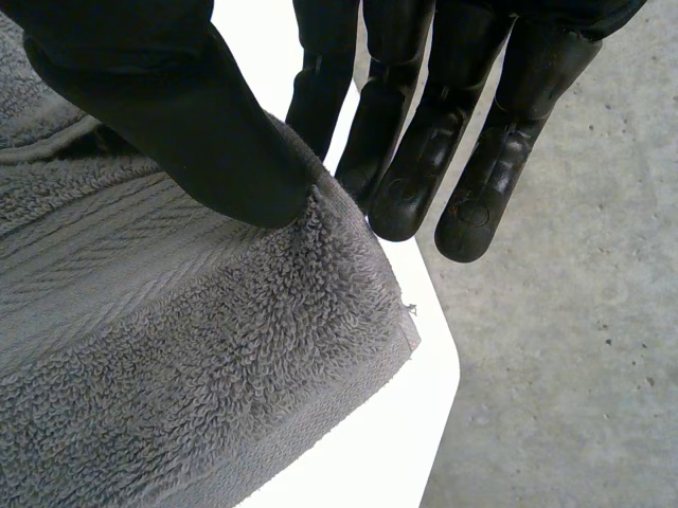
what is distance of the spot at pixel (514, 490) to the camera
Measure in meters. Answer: approximately 0.710 m
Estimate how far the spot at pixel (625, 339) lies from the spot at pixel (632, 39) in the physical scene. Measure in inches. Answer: approximately 14.8 in
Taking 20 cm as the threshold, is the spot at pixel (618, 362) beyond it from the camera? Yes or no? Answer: yes
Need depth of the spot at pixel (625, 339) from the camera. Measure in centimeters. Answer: approximately 56.3 cm
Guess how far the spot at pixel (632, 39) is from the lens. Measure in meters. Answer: approximately 0.464 m
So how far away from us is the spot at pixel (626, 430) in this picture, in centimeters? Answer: approximately 59.8 cm
